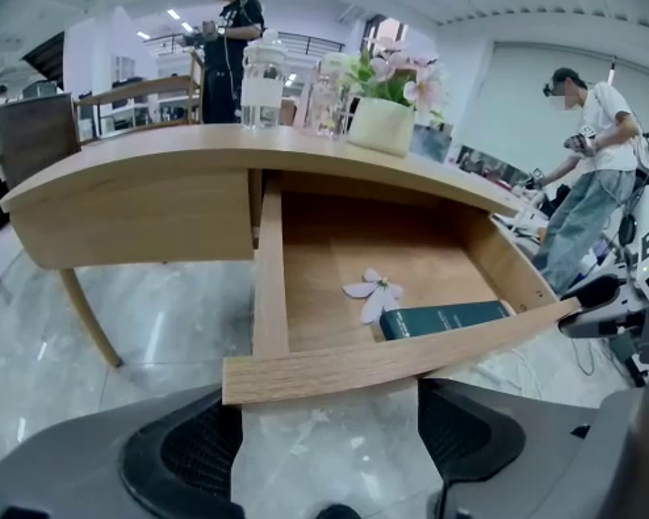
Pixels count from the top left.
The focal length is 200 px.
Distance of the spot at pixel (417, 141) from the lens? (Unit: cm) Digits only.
252.7
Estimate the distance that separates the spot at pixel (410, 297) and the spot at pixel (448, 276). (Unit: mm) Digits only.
87
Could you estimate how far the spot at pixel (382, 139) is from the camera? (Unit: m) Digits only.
0.271
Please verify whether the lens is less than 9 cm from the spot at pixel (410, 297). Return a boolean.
False
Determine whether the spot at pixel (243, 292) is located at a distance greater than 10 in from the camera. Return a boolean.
True
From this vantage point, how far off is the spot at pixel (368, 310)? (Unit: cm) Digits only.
17.4
